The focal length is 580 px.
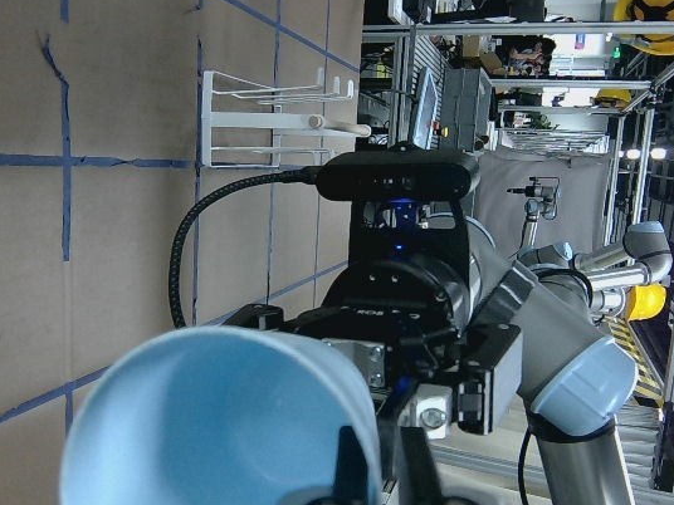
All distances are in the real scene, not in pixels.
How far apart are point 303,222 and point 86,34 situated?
644mm

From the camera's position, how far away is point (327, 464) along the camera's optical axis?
0.666ft

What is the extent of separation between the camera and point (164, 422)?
0.18m

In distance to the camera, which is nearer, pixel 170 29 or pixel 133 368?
pixel 133 368

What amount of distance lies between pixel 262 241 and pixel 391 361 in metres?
0.80

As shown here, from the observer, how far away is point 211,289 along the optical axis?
880mm

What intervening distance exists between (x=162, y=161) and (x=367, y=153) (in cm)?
48.4

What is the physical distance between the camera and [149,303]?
2.426ft

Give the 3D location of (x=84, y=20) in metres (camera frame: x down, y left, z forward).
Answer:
(-0.234, 0.254, 0.586)

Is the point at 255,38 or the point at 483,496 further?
the point at 255,38

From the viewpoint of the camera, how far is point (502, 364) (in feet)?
0.73

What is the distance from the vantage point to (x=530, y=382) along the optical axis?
1.299 ft

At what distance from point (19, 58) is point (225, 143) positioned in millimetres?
366

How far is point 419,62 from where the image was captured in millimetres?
1974

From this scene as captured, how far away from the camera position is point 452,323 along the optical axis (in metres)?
0.28

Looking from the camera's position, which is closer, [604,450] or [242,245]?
[604,450]

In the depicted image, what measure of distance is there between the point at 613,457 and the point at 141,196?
56.0cm

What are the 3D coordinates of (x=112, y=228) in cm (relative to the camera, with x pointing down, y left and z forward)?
(-2.8, 25.3, 66.1)

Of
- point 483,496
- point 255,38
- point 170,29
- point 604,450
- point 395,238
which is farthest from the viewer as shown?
point 255,38

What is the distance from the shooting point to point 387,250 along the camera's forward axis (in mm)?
311

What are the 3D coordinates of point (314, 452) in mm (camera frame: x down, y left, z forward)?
(48, 5, 141)

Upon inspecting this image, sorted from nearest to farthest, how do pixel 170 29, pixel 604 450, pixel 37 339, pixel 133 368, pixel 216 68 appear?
pixel 133 368
pixel 604 450
pixel 37 339
pixel 170 29
pixel 216 68

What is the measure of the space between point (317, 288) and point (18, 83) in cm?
85.4
